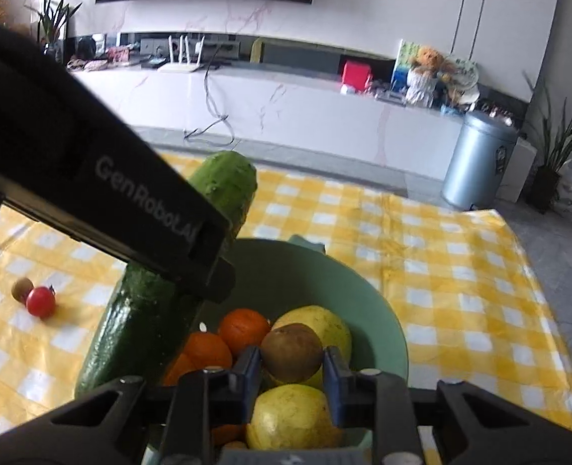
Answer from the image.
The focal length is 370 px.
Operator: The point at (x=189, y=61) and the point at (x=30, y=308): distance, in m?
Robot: Approximately 1.80 m
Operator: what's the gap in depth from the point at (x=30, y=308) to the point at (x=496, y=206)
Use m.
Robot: Approximately 1.28 m
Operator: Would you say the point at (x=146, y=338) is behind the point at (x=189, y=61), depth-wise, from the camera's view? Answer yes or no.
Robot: No
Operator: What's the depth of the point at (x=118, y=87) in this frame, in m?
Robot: Approximately 1.74 m
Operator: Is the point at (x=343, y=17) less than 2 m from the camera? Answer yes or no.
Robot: Yes
